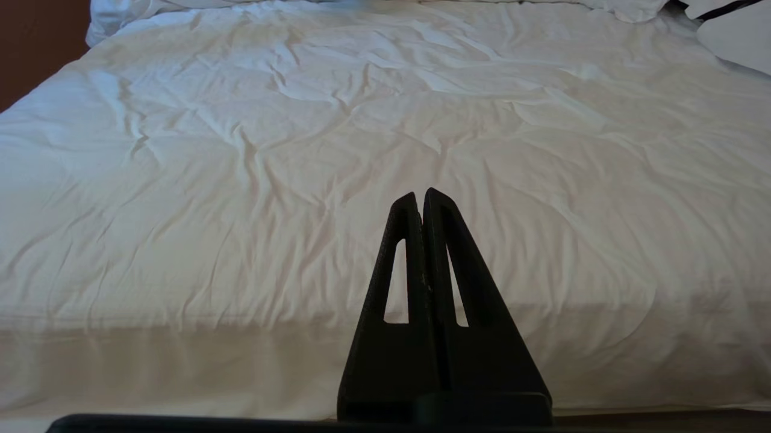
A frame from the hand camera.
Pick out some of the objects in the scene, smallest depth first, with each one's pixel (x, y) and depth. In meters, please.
- white comforter: [194, 208]; 0.516 m
- white pillow: [741, 36]; 0.778 m

